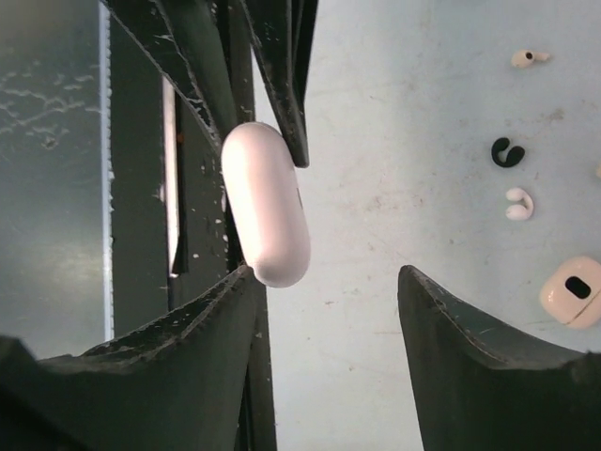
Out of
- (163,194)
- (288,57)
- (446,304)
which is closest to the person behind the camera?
(446,304)

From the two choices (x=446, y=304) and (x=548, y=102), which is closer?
(x=446, y=304)

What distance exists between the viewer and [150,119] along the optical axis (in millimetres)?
411

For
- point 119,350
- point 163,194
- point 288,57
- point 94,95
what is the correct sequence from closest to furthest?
1. point 119,350
2. point 288,57
3. point 163,194
4. point 94,95

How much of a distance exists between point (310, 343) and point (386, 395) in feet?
0.255

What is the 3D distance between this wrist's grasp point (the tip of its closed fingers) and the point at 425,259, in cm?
21.6

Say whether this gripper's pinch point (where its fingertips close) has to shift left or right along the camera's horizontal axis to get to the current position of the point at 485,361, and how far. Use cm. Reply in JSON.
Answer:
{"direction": "right", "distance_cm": 2.1}

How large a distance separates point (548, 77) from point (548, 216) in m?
0.121

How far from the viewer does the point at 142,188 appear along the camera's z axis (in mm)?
405

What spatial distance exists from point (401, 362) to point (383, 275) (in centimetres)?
7.4

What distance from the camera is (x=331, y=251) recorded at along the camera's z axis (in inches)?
14.20

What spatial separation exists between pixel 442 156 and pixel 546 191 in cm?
9.0

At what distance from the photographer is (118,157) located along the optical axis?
16.31 inches

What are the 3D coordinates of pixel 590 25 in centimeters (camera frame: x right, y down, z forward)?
(25.0, -17.2, 32.9)

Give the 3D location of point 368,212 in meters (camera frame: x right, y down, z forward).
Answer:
(0.061, -0.011, 0.357)

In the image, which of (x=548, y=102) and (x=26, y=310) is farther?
(x=26, y=310)

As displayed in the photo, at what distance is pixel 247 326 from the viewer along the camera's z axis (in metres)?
0.137

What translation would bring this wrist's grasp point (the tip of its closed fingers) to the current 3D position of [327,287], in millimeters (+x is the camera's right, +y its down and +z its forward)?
(15, 37, 209)

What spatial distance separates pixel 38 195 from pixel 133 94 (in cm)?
14.4

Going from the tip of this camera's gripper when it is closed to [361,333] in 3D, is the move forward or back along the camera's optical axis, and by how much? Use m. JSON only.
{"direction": "forward", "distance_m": 0.198}

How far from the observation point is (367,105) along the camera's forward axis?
0.367 m

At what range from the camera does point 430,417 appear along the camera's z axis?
10.3 centimetres

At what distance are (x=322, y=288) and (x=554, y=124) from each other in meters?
0.244

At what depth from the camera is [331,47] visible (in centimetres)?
38.1

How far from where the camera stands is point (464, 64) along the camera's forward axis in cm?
35.0

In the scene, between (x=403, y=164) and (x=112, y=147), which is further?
(x=112, y=147)

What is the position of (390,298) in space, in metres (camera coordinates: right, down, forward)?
(0.078, 0.063, 0.345)
